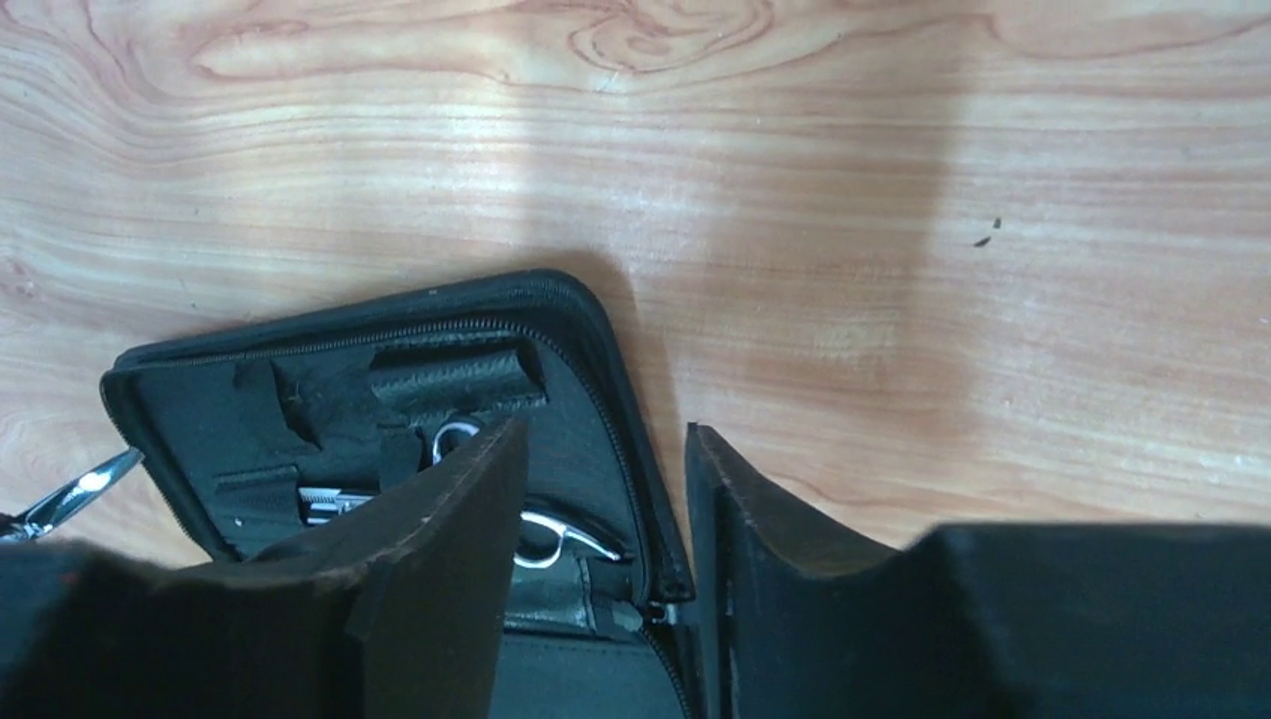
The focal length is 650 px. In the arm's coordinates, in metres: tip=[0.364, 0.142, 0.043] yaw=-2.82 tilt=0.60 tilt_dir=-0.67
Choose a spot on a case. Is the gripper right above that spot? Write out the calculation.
Case: pixel (360, 406)
Where the gripper would land: (647, 382)
Offset right in the image ≈ -0.097 m
Offset up in the image ≈ -0.020 m
Image right, in the arm's axes = (cos(yaw), sin(yaw)) = (cos(-2.82), sin(-2.82)) = (-0.949, -0.316)
Image up, in the arm's axes = (-sin(yaw), cos(yaw)) = (0.316, -0.949)
Move = offset right · image right + offset up · image up = -0.097 · (-0.949, -0.316) + (-0.020) · (0.316, -0.949) = (0.086, 0.050) m
Goal = tip + move = (0.364, 0.142) + (0.086, 0.050) = (0.450, 0.192) m
Distance to move = √(0.086² + 0.050²) = 0.099 m
Lined up (within 0.02 m)? 0.099 ≥ 0.02, so no
